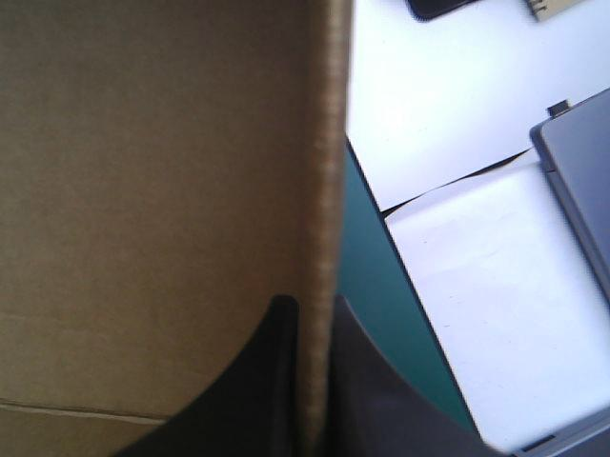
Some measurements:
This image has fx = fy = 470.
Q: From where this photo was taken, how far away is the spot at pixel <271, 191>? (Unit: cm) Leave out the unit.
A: 15.8
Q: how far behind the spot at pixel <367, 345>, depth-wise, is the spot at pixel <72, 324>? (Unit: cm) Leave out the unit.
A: 8.3
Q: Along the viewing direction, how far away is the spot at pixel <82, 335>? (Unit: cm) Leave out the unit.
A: 17.6
